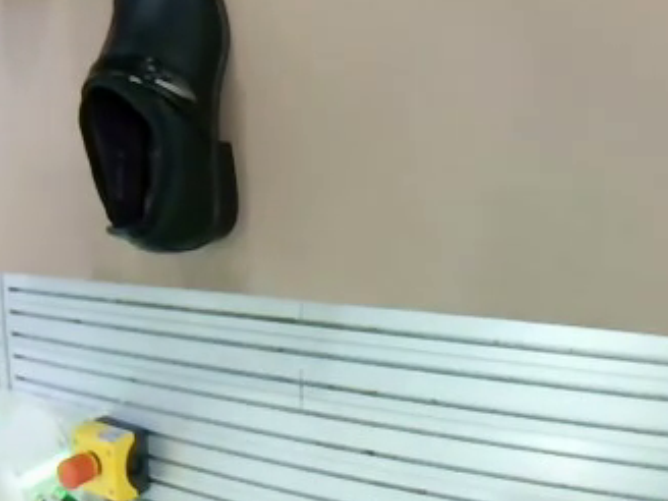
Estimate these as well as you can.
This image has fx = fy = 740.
Estimate how far the plain tan table at x=616, y=80 lies from the glossy black shoe at x=159, y=92 in the physical scene.
Answer:
approx. 29.8 cm
Find the real distance, not the image one, between the spot at x=442, y=218 and the spot at x=499, y=153.
Answer:
approx. 5.7 cm
Find the depth of the spot at x=298, y=49.
Answer:
approx. 52.1 cm
